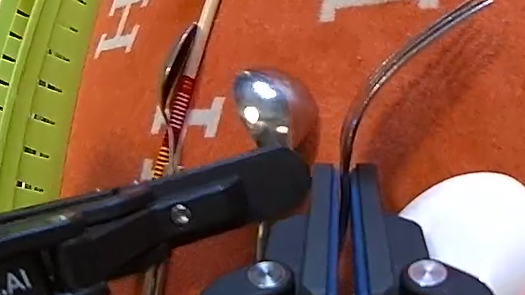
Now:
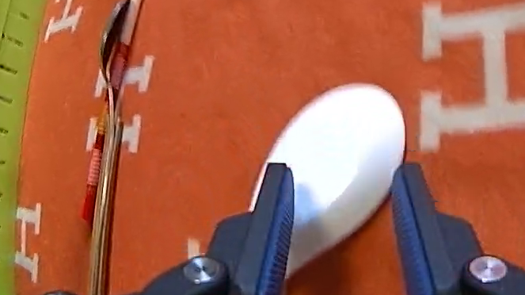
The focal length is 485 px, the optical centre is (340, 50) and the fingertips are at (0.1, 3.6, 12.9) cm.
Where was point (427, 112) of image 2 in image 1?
out of view
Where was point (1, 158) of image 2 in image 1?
[40, 186]
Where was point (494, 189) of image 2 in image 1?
out of view
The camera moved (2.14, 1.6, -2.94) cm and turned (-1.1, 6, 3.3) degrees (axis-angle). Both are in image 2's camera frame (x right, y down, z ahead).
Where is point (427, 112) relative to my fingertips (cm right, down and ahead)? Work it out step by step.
Match in image 1: out of view, so can't triangulate
Depth ≈ 13.9 cm
Right of the camera = (x − centre x) × depth / focal length = (427 − 340) × 13.9 / 485 = 2.5 cm
Down from the camera = (y − centre y) × depth / focal length = (112 − 50) × 13.9 / 485 = 1.8 cm
From the fingertips = (right, down, depth) − fingertips = (2.5, 1.8, 13.9) − (0.1, 3.6, 12.9) = (2.4, -1.8, 1.0) cm
Would the fingertips close on that exact spot? maybe
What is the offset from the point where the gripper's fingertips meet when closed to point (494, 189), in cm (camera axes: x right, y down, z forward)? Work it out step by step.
Match in image 1: out of view, so can't triangulate
Depth ≈ 12.1 cm
Right of the camera ≈ 4.1 cm
Down from the camera ≈ 3.7 cm
From the fingertips = (right, down, depth) − fingertips = (4.1, 3.7, 12.1) − (0.1, 3.6, 12.9) = (4.0, 0.1, -0.8) cm
Would the fingertips close on that exact spot? maybe
